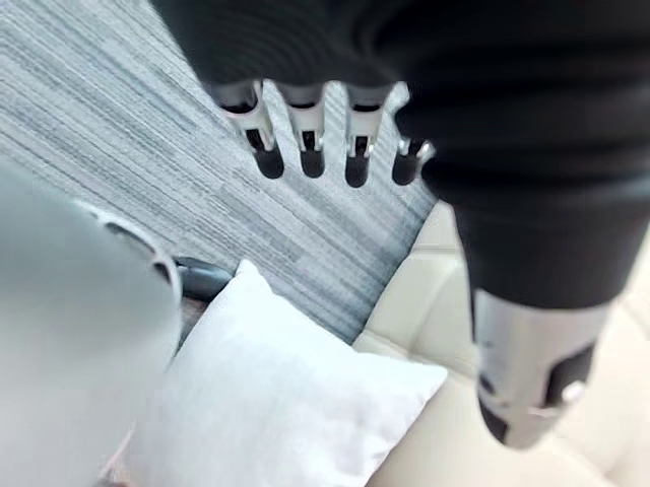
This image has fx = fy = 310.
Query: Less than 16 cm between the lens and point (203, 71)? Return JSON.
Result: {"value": true}
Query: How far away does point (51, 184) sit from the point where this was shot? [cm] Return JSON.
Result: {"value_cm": 45.9}
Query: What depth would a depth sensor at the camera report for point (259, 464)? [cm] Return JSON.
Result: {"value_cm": 33.0}
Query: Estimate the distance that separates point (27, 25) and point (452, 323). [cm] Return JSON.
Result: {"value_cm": 76.8}
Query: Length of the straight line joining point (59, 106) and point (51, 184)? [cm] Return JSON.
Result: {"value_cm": 12.0}
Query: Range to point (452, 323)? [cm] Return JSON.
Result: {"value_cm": 44.1}
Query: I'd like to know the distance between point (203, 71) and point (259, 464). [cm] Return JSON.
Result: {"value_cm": 37.5}
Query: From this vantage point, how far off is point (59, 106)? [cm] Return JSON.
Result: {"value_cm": 46.2}
